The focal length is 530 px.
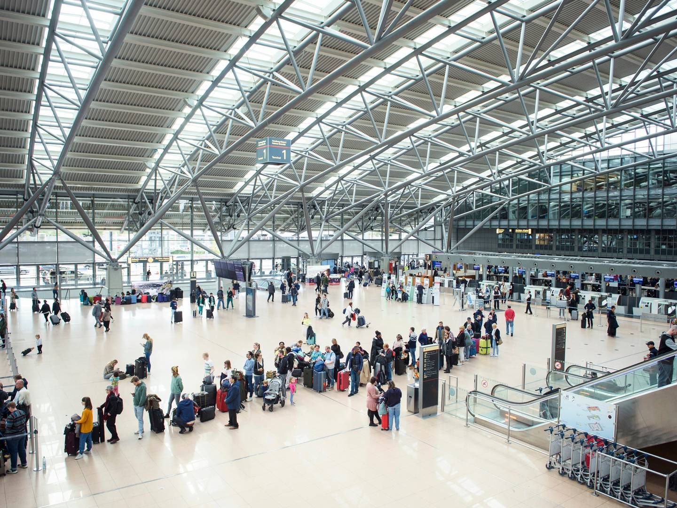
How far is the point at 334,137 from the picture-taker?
29016 millimetres

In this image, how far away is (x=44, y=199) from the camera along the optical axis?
28.1m

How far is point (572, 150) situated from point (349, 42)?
2798cm

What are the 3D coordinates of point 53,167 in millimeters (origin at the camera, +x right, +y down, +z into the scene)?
(-12153, -3703, 22656)

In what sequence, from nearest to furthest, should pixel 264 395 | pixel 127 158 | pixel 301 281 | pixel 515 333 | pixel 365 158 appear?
pixel 264 395
pixel 515 333
pixel 127 158
pixel 365 158
pixel 301 281

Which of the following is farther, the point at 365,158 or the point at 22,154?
the point at 365,158

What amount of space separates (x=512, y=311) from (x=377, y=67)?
36.1 ft

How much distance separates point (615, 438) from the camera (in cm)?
926

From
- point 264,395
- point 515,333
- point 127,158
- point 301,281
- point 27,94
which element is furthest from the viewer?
point 301,281

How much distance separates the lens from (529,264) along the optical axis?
34.5m

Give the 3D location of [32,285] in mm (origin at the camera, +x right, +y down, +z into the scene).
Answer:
(-20205, 2066, 35062)

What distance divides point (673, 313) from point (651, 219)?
13.3 meters

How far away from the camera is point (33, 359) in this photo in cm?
1653

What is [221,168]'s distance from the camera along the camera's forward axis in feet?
105

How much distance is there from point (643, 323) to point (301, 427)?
21.1 meters

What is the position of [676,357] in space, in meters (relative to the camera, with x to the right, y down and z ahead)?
(6.35, 1.95, 9.97)

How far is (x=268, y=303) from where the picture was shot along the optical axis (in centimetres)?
3089

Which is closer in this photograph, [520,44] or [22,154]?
[520,44]

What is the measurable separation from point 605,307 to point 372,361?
1766 cm

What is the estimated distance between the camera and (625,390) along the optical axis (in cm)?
991

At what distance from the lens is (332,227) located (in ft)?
167

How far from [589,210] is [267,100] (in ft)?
93.5

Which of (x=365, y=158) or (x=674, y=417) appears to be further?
(x=365, y=158)
